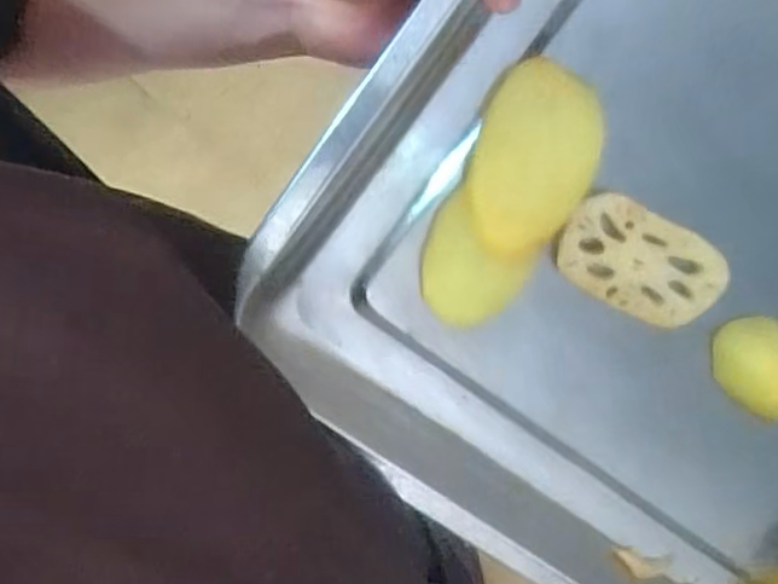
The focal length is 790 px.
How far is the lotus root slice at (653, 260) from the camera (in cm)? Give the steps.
Edge pixels: (567, 223), (716, 303)
True size: about 7.6 cm
Size in the image = sqrt((716 - 567)^2 + (303 - 223)^2) = 169 px
Distance from the camera = focal length * true size / size in the image = 790 * 7.6 / 169 = 35.5 cm
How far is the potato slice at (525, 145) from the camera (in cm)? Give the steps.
Edge pixels: (566, 68), (496, 255)
True size: about 8.6 cm
Size in the image = sqrt((566 - 496)^2 + (255 - 68)^2) = 200 px
Distance from the camera = focal length * true size / size in the image = 790 * 8.6 / 200 = 34.0 cm
